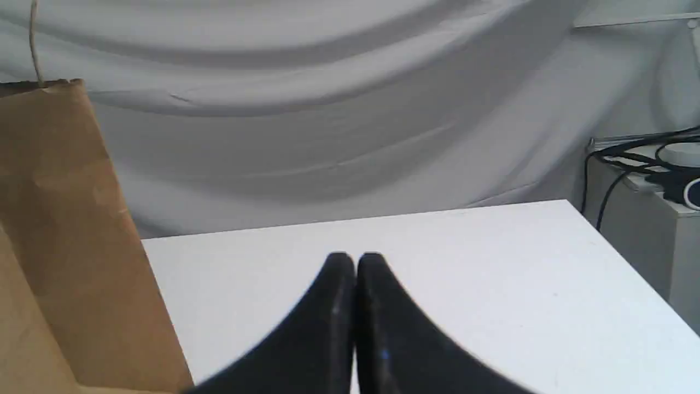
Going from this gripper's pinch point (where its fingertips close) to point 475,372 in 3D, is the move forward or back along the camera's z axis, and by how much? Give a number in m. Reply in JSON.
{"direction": "back", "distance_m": 0.054}

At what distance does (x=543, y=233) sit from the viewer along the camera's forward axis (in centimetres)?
58.2

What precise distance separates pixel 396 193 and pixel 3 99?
0.911 metres

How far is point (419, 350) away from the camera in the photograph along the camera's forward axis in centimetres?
7.3

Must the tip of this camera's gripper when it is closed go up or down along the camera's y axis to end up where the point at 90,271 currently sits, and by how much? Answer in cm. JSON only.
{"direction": "down", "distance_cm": 3.7}

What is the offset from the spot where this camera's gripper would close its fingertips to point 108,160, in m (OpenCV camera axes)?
(-0.157, -0.035, 0.199)

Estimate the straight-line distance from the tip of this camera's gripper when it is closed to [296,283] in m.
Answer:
0.439

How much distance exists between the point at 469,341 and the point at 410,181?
703mm

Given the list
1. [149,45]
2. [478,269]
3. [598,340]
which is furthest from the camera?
[149,45]

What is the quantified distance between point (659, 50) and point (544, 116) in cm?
26.8

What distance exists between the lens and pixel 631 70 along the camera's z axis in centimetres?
107.7

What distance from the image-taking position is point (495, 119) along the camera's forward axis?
1090 mm

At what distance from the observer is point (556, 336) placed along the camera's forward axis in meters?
0.424

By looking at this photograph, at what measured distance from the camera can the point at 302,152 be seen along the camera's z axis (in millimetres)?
1066

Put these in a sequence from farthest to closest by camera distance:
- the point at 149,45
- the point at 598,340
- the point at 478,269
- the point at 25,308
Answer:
the point at 149,45, the point at 478,269, the point at 598,340, the point at 25,308

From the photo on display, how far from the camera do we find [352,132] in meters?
1.050

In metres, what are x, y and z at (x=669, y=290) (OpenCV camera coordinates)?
(0.542, 0.209, 0.862)

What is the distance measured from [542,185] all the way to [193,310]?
2.899 feet

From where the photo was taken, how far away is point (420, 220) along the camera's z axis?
64.9cm

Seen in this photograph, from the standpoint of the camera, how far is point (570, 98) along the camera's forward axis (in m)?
1.092

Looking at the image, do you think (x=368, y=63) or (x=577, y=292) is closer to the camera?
(x=577, y=292)

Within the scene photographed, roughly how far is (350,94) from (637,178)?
57.1cm

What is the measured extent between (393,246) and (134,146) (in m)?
0.704

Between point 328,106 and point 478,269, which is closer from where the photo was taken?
point 478,269

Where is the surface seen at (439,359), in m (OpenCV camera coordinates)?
(0.012, 0.027, 0.070)

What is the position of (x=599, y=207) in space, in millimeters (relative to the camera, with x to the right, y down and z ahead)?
(543, 85, 1114)

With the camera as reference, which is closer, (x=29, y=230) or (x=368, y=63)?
(x=29, y=230)
